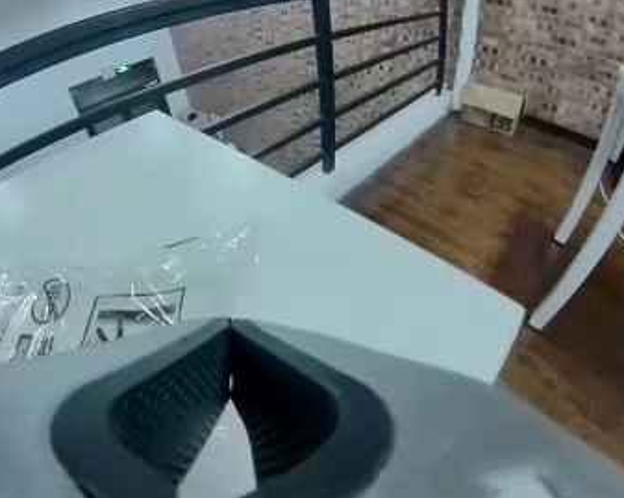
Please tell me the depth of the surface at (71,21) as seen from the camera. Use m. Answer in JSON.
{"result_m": 2.475}
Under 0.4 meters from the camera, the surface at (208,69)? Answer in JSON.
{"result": false}
